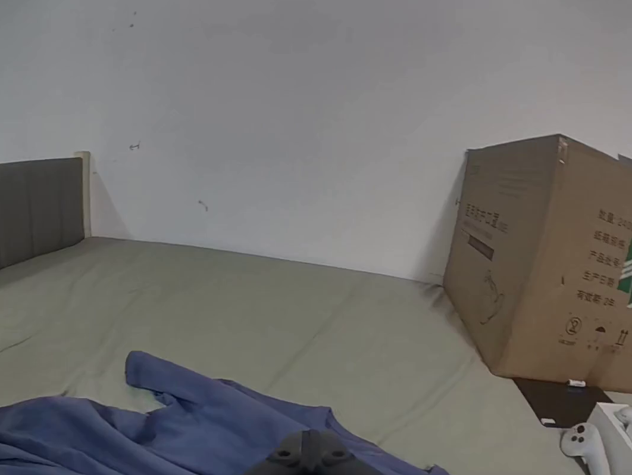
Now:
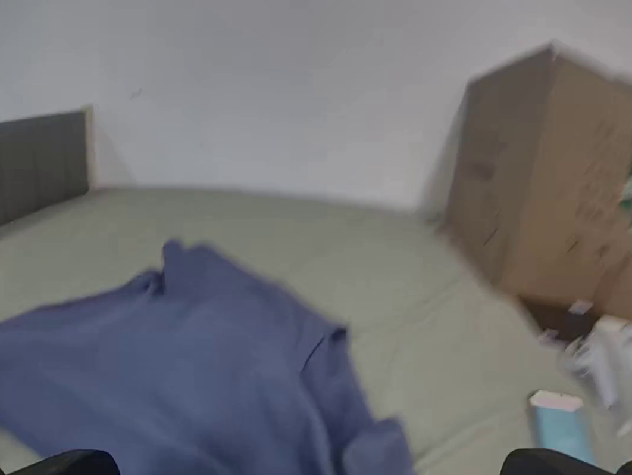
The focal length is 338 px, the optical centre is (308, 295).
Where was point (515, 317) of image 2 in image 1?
[515, 405]
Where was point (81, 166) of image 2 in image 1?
[76, 215]
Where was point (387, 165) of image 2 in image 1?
[385, 234]
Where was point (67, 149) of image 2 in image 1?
[62, 197]
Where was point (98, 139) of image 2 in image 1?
[94, 187]
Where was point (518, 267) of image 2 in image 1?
[518, 351]
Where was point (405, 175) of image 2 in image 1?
[403, 244]
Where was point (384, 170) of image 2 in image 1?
[381, 239]
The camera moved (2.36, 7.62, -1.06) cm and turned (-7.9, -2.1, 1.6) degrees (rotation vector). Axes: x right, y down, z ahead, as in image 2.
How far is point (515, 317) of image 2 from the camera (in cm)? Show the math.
In image 1: (515, 405)
Lens distortion: too large to triangulate
Depth by eye ≈ 56.4 cm
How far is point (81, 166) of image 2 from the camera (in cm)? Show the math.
In image 1: (76, 215)
Lens distortion: too large to triangulate
Depth by eye ≈ 112.9 cm
